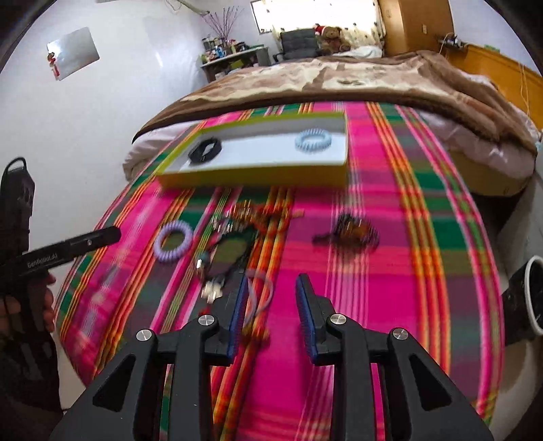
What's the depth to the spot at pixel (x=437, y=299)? approx. 0.115 m
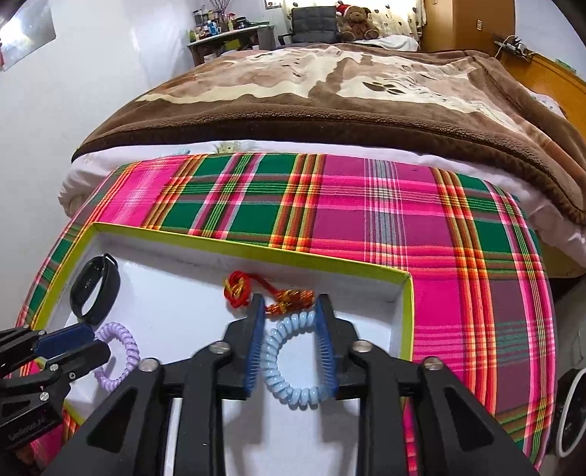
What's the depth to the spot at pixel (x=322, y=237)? approx. 0.175 m
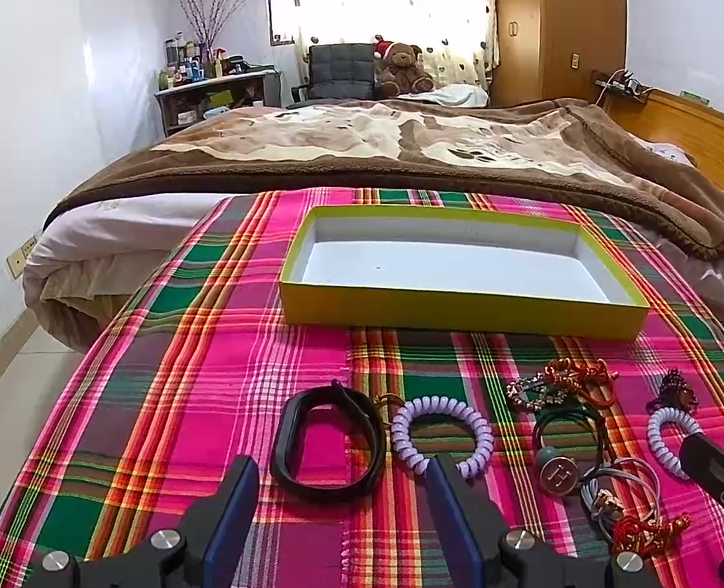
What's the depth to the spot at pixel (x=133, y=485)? approx. 0.159 m
